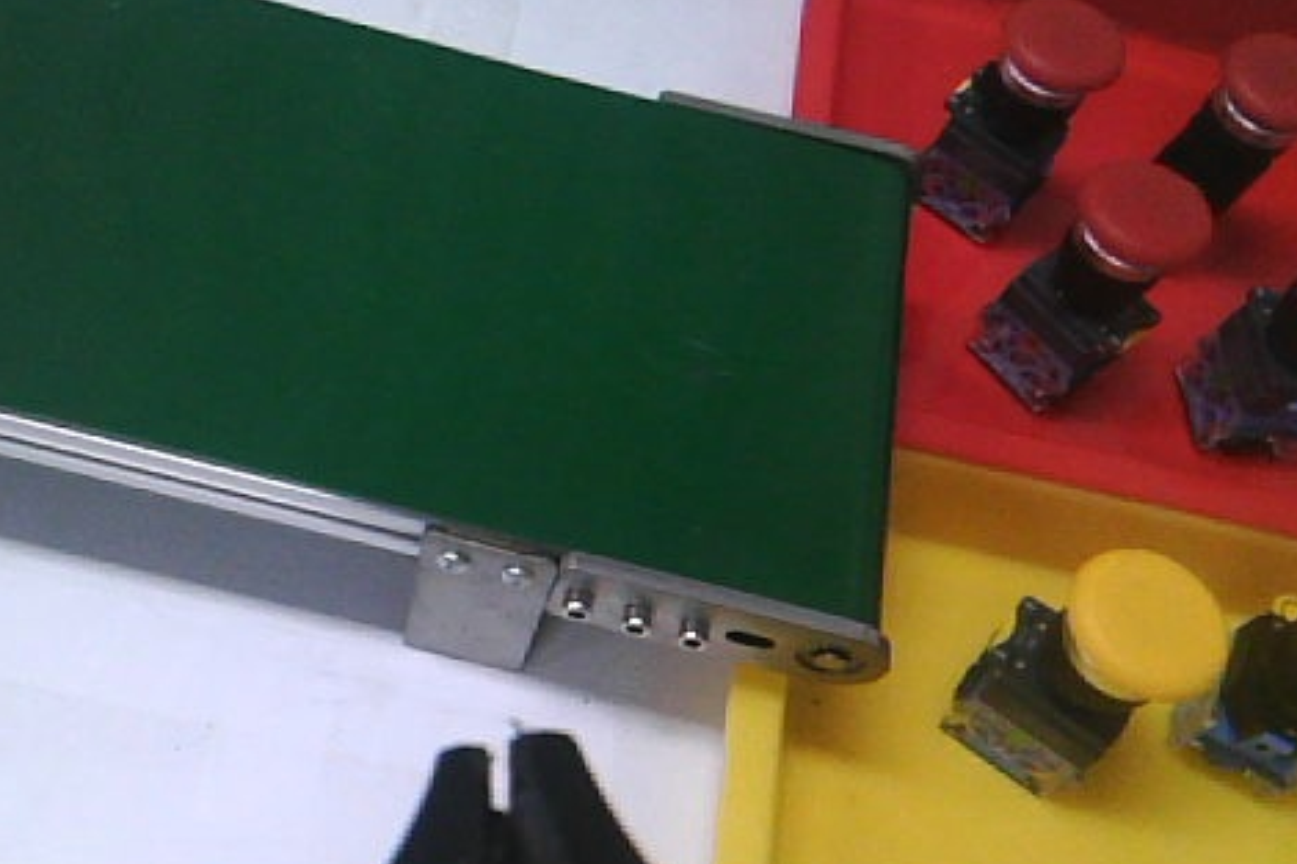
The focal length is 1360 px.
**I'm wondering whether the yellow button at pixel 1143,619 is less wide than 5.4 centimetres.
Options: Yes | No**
Yes

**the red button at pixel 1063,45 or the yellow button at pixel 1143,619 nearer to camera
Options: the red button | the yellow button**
the yellow button

